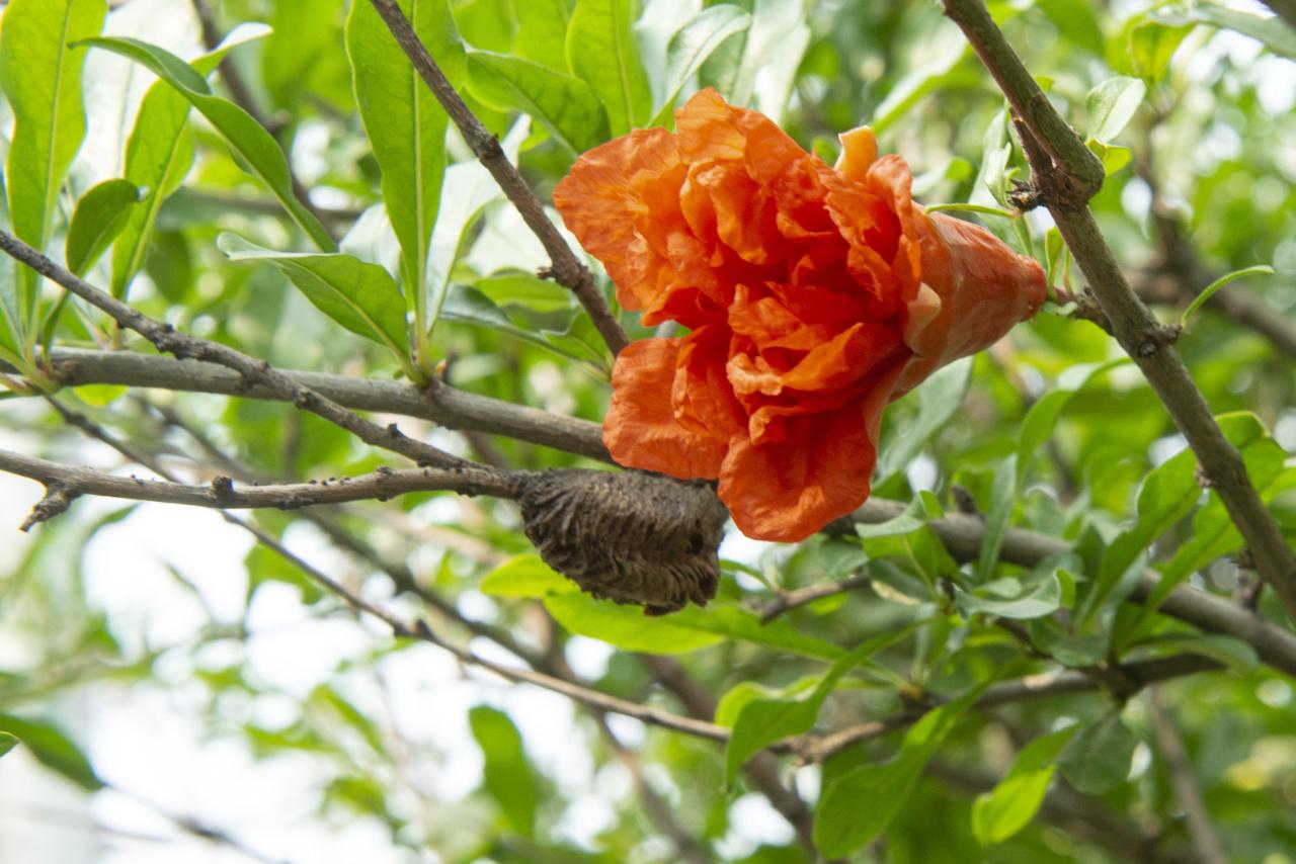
Compare the depth of the brown tree branch at [337, 392] and the orange bloom at [779, 305]. Which is farther?
The brown tree branch sits farther back.

How far is it from the green leaf at [679, 627] over to the brown tree branch at [337, 392]? In m, please. Roughly is fine.
About 0.07 m, straight-line.

Does the orange bloom at [779, 305] measure less than 0.1 m from side to side? Answer yes or no.
Yes

For this image, determine the depth of the thin twig at [1005, 697]. In m, please. Roughly is fine.
About 0.30 m from the camera.

